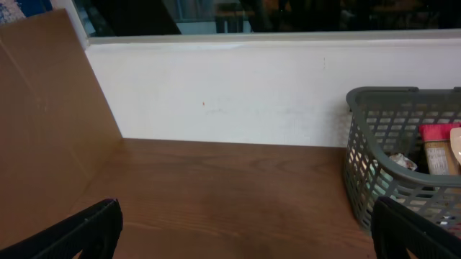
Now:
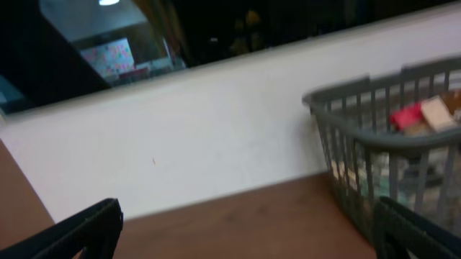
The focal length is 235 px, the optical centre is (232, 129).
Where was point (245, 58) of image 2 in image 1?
[309, 36]
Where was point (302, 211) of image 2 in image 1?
[313, 176]
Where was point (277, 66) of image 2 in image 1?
[336, 52]
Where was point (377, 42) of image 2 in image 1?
[445, 52]
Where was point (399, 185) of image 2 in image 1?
[392, 195]
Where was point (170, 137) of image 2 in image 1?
[222, 89]
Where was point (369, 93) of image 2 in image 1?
[410, 103]
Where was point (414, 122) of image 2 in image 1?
[439, 139]
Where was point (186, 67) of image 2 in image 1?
[252, 31]
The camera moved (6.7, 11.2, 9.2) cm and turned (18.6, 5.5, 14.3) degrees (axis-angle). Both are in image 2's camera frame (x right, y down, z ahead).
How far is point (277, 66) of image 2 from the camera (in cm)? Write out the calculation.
Match in image 1: (336, 52)
Lens distortion: small
Corrected for the turn = (336, 52) rotated by (-18.6, -5.5, -14.3) degrees = (294, 113)
Disparity in y = 113 − 66 = 47 px
Pixels from centre = 113 − 129 = -16 px
Depth = (focal length × move down − pixels from centre × move ahead) / disparity = (235 × 11.2 − (-16) × 9.2) / 47 = (2632 − (-147.2)) / 47 = 2779.2 / 47 = 59.1 cm
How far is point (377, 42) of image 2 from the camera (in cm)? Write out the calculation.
Match in image 1: (445, 52)
Lens distortion: small
Corrected for the turn = (445, 52) rotated by (-18.6, -5.5, -14.3) degrees = (381, 93)
Disparity in y = 93 − 42 = 51 px
Pixels from centre = 93 − 129 = -36 px
Depth = (focal length × move down − pixels from centre × move ahead) / disparity = (235 × 11.2 − (-36) × 9.2) / 51 = (2632 − (-331.2)) / 51 = 2963.2 / 51 = 58.1 cm
